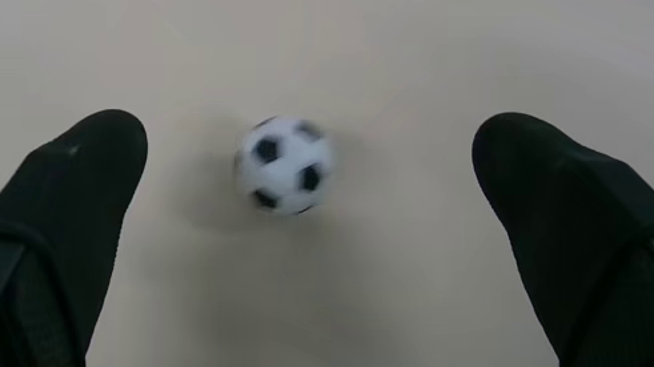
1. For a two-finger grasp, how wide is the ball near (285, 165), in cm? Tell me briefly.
I'd estimate 2.1 centimeters.
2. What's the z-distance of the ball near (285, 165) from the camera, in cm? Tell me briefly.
Somewhere near 11.7 centimeters.
